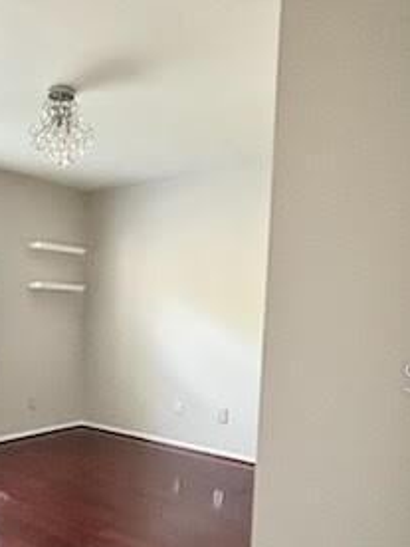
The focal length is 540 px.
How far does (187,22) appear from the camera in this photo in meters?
2.65

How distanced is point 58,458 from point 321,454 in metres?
3.57

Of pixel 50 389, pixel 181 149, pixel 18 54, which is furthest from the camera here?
pixel 50 389

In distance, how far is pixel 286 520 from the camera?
1.40 meters

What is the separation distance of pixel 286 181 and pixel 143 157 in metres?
3.41

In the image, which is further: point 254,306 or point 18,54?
point 254,306

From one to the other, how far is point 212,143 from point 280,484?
3.37m

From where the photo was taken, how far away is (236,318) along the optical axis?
4919mm

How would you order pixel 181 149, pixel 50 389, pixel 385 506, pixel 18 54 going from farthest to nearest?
pixel 50 389 → pixel 181 149 → pixel 18 54 → pixel 385 506

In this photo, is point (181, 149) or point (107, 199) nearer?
point (181, 149)

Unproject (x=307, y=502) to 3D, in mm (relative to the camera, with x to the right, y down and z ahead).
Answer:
(264, 596, 1377)

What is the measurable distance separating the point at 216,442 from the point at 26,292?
233 centimetres

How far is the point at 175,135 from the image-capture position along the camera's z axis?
420cm

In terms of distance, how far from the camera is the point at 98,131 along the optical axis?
13.3 ft

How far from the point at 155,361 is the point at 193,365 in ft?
1.43

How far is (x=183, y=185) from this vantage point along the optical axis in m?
5.31

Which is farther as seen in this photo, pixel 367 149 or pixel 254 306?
pixel 254 306

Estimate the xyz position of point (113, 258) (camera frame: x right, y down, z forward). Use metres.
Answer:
(-0.98, -0.13, 5.72)

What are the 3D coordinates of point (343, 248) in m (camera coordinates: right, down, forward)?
(0.32, -0.04, 1.39)

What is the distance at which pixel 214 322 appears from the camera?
16.5 ft

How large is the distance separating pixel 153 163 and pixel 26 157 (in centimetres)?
109

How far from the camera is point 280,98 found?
1520mm

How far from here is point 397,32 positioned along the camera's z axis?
1378 millimetres
